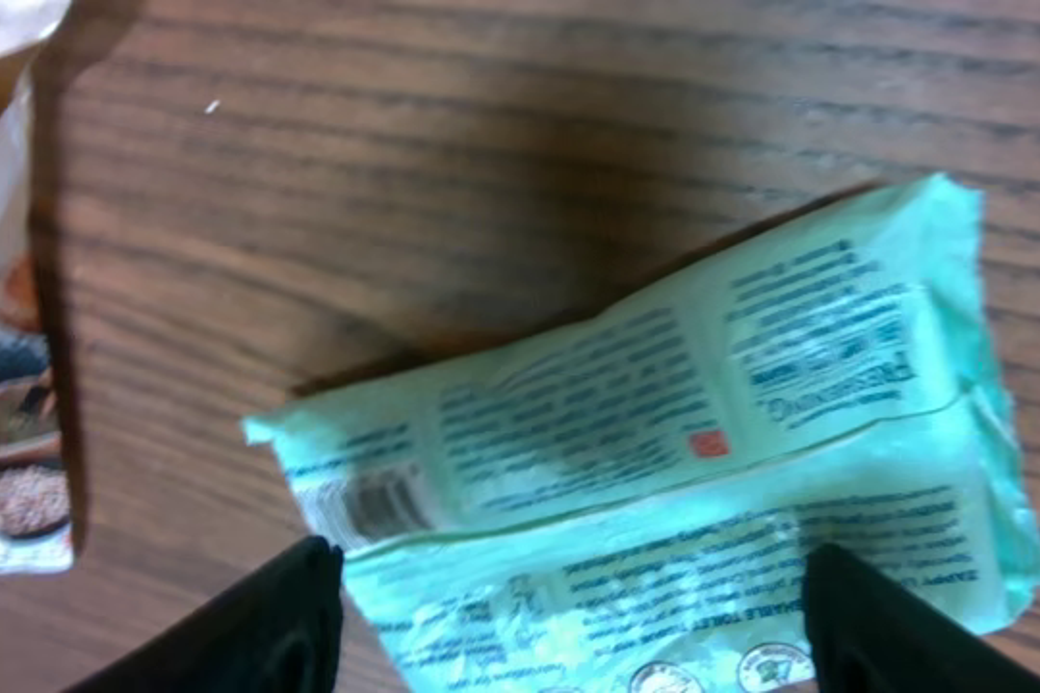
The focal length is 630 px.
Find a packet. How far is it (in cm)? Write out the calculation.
Location: (578, 489)
Endpoints: (367, 617), (1000, 386)
Size in pixels = √((1000 − 367)² + (617 − 386)²) = 674 px
Actual size ≈ 11.0 cm
Distance = focal length × actual size / size in pixels = 630 × 11.0 / 674 = 10.3 cm
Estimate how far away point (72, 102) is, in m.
0.119
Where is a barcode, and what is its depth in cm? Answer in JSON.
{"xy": [364, 511], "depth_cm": 10.5}
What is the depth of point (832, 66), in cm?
10.2
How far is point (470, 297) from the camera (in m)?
0.119
